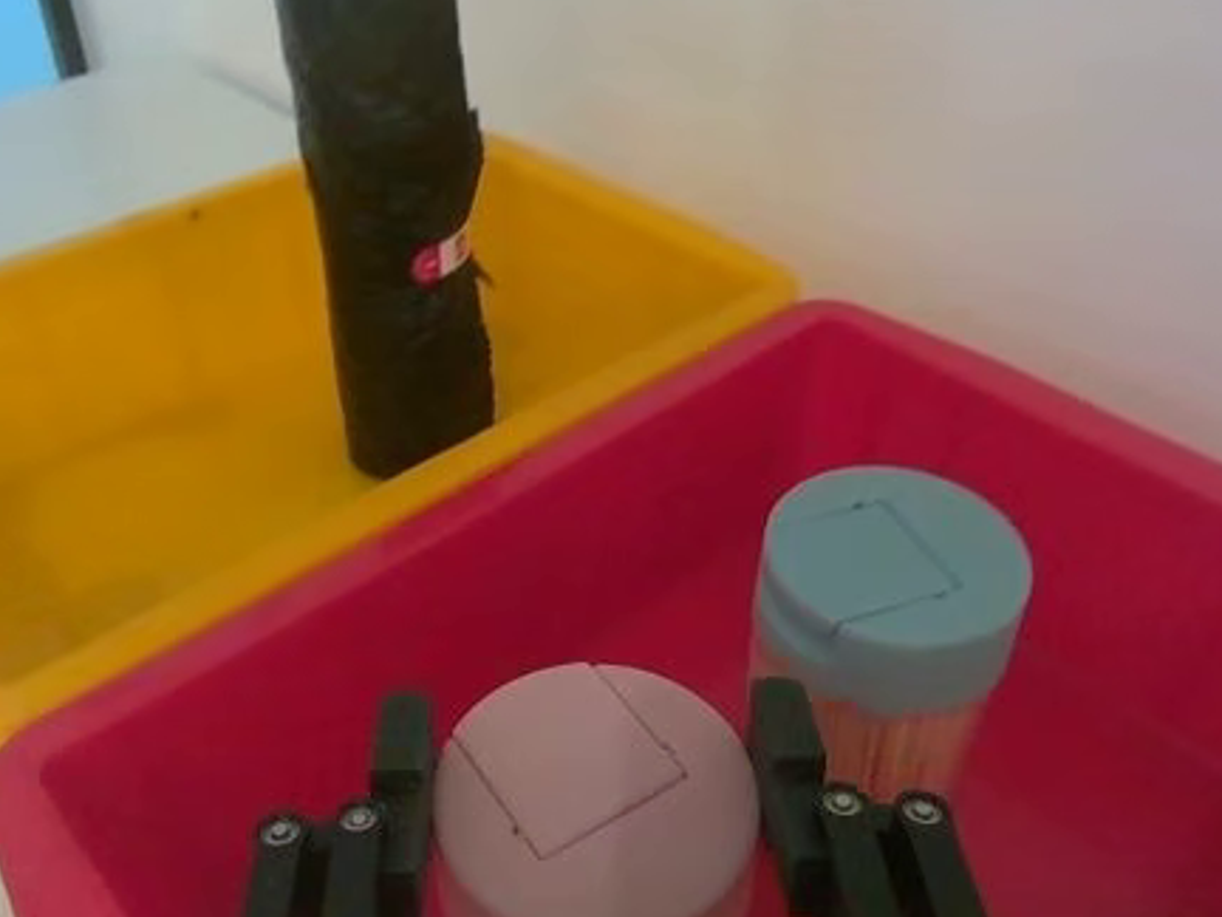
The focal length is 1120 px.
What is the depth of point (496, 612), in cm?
26.6
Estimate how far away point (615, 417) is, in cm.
27.1
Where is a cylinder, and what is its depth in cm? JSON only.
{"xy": [386, 193], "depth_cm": 29.4}
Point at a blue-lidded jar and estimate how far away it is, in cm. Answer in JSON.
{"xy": [886, 604], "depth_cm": 20.2}
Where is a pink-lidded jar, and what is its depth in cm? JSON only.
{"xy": [589, 830], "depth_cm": 16.2}
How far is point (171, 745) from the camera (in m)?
0.214
